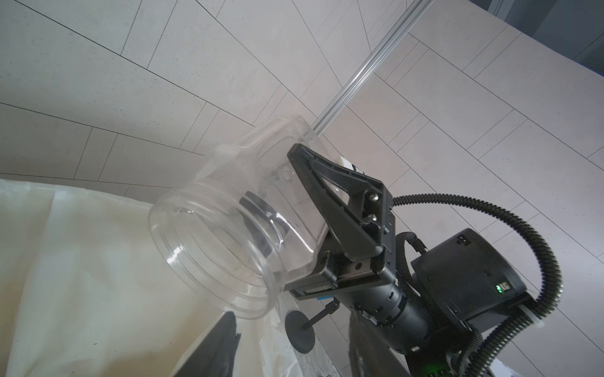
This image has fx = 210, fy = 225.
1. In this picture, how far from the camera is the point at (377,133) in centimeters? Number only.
67.0
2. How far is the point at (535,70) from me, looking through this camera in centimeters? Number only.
49.4
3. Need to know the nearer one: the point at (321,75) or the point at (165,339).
point at (165,339)
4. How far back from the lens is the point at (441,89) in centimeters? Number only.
58.4
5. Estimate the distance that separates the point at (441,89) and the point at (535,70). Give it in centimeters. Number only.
17.9
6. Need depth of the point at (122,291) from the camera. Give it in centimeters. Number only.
22.9
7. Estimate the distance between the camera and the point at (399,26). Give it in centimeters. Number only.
61.8
